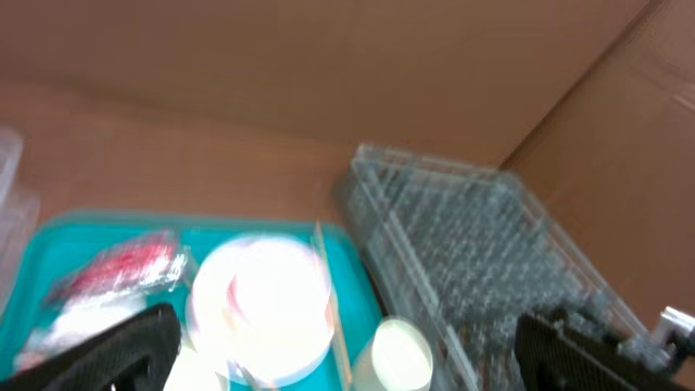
Where is the teal tray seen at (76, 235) left-right relative to the gripper fingers, and how far?
left by 12.6 inches
Estimate depth: the teal tray.
16.1 inches
